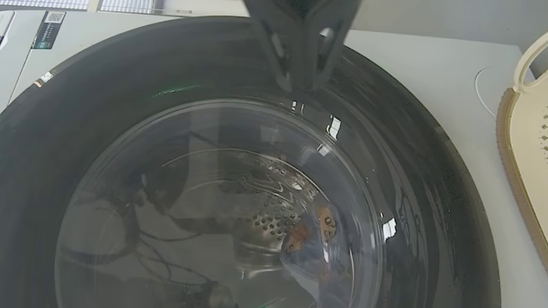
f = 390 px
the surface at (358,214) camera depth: 14.7 inches.
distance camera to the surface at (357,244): 14.3 inches.
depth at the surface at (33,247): 12.2 inches.
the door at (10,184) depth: 12.5 inches.
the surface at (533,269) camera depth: 14.5 inches.
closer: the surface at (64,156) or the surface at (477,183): The surface at (64,156).
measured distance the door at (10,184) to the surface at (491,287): 16.2 inches.
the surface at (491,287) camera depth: 12.4 inches.
